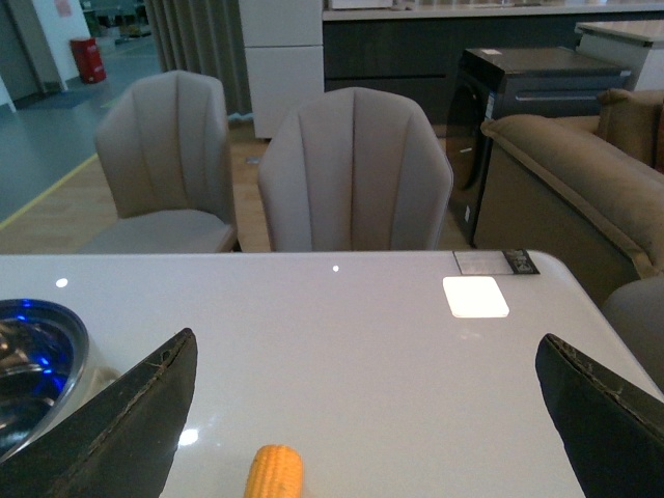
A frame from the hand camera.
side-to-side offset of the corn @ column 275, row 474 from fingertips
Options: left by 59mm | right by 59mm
left by 59mm
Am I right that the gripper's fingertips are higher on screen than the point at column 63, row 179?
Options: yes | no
no
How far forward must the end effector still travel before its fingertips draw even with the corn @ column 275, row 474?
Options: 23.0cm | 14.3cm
14.3cm
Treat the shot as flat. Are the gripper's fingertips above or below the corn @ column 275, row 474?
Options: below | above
above
